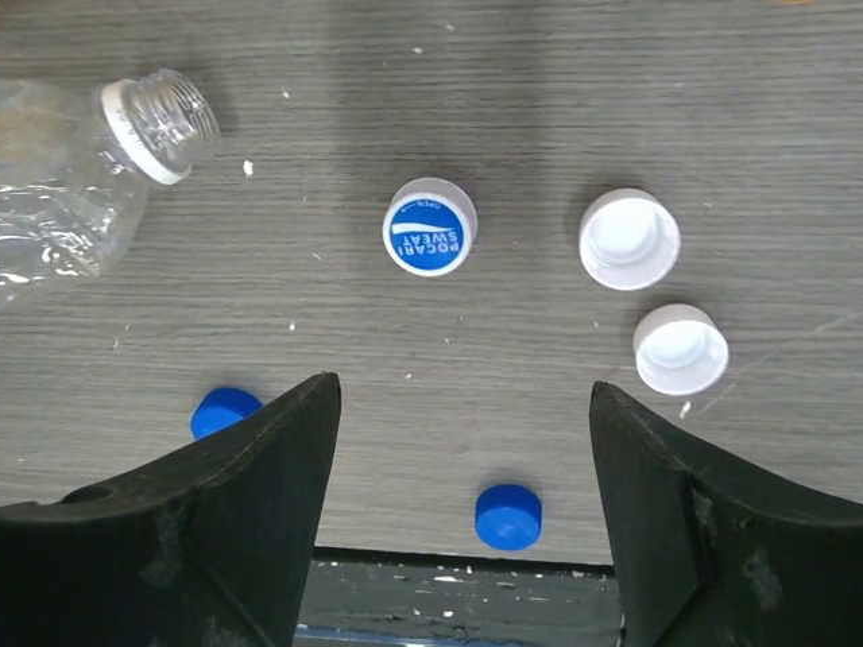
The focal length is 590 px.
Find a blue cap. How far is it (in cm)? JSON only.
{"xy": [506, 504], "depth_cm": 25.3}
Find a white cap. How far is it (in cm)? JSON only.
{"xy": [677, 340], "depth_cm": 20.2}
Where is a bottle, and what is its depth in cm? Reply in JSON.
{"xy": [30, 161], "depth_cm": 16.2}
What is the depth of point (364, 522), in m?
0.282
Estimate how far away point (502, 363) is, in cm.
22.9
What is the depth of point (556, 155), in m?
0.188
